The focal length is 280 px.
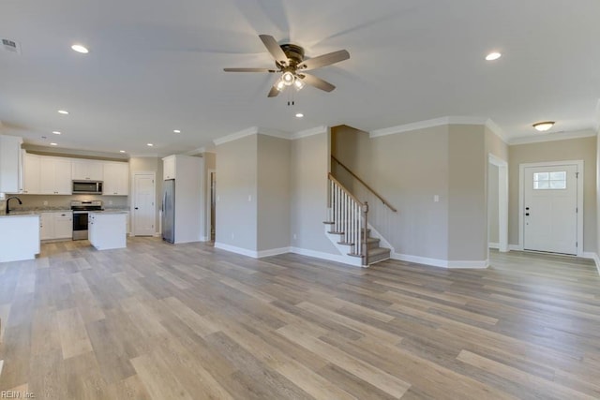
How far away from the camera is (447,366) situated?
208 cm

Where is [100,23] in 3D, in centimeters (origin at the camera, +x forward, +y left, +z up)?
(231, 165, 146)

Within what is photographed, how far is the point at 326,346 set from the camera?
7.76ft

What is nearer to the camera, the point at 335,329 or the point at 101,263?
the point at 335,329

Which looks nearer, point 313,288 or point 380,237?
point 313,288

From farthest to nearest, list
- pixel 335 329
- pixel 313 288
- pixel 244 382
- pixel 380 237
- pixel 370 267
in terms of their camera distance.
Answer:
pixel 380 237, pixel 370 267, pixel 313 288, pixel 335 329, pixel 244 382

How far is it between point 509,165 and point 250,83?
21.2 feet

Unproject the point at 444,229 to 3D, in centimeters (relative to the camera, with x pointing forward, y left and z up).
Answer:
(504, -261, -54)

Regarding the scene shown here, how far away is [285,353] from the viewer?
2250 mm

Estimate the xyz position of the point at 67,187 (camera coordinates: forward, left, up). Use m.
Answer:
(8.12, 6.77, 0.35)

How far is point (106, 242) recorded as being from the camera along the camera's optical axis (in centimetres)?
666

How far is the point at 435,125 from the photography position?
5.10 metres

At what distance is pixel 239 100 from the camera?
4.10m

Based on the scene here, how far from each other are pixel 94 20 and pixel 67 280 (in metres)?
3.73

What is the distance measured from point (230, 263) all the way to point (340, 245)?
2.13m

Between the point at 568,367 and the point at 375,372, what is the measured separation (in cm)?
145

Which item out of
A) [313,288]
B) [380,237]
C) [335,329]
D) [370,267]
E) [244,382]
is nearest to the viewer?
[244,382]

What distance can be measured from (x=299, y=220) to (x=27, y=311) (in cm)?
441

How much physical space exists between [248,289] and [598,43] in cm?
448

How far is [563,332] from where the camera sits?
8.55 feet

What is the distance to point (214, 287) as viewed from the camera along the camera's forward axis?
3877 millimetres

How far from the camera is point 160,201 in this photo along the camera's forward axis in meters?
9.34

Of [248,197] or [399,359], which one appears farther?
[248,197]
